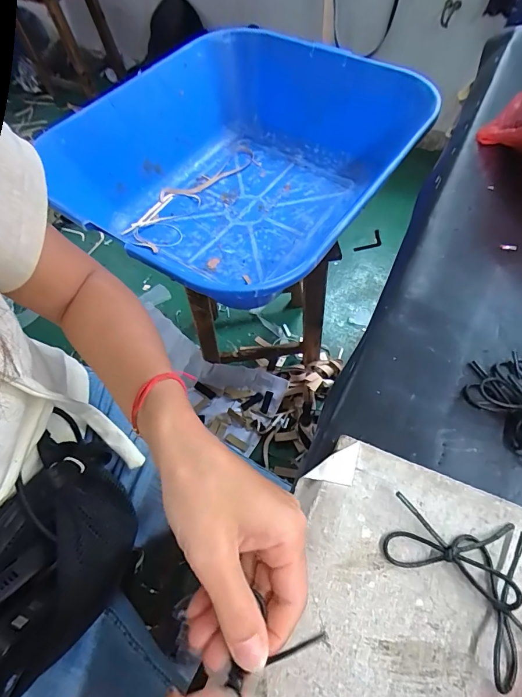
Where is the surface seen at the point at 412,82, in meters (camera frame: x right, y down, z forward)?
(0.270, -0.474, 0.701)

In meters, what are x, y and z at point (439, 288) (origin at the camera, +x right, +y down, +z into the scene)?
(0.162, -0.054, 0.358)

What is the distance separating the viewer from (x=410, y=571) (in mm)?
235

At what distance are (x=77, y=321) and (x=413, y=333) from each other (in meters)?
0.280

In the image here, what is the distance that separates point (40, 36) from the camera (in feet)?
6.799

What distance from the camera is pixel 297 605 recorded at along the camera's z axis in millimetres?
198

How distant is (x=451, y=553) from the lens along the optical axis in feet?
0.761

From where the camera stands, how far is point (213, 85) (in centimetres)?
84.7

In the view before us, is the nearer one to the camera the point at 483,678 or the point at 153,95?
the point at 483,678

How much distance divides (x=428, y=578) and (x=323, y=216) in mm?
656

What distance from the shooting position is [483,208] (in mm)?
408

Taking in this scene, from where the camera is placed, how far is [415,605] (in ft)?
0.746

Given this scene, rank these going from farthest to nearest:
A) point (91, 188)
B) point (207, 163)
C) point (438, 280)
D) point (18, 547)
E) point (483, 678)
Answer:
1. point (207, 163)
2. point (91, 188)
3. point (438, 280)
4. point (18, 547)
5. point (483, 678)

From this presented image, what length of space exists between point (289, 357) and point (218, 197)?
0.479 metres

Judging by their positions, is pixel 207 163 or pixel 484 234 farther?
pixel 207 163

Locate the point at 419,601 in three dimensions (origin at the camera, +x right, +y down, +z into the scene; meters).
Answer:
(0.092, 0.147, 0.228)

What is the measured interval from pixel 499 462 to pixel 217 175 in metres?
0.778

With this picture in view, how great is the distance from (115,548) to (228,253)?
20.82 inches

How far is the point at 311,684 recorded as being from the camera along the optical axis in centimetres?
21.3

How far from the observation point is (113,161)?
745 millimetres

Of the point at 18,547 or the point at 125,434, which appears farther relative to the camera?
the point at 125,434

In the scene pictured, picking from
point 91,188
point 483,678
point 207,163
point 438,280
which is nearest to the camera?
point 483,678

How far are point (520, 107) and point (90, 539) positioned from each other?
1.933ft
